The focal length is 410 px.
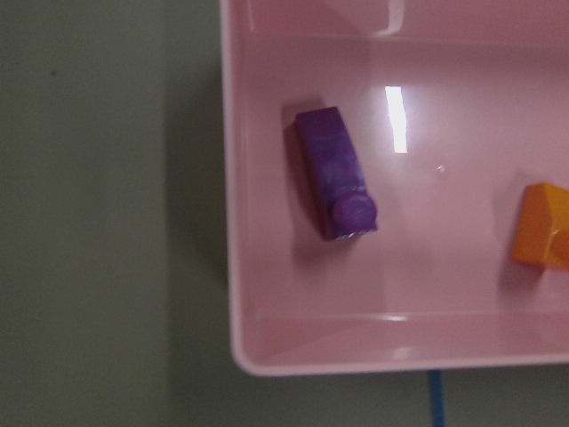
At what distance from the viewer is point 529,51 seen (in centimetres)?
34.1

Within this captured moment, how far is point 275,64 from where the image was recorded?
0.319 m

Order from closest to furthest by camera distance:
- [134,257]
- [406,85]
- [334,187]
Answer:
1. [334,187]
2. [134,257]
3. [406,85]

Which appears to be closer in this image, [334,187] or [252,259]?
[334,187]

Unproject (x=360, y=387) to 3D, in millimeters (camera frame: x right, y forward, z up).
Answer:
(56, 306, -127)

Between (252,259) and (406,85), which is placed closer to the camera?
(252,259)

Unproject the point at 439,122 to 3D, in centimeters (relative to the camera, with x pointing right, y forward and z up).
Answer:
(12.2, 32.7, 7.4)

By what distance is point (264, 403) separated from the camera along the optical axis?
29.9cm

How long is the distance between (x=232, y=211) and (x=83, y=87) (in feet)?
0.607

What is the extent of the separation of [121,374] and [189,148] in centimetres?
17.0

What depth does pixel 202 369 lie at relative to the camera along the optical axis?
0.975ft

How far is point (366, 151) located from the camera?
12.59 inches

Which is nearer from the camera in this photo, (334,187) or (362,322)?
(334,187)

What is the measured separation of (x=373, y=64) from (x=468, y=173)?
114 mm

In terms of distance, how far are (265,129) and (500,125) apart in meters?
0.189

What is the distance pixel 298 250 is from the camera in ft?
1.012

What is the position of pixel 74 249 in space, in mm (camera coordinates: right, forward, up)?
(-151, 296, -24)

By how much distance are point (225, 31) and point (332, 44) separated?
137mm

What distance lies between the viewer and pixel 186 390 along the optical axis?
29.5 cm

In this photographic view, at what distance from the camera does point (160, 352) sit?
0.296 meters

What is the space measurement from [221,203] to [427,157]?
163 millimetres

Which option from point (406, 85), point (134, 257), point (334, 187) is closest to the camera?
point (334, 187)

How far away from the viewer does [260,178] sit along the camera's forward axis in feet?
1.018
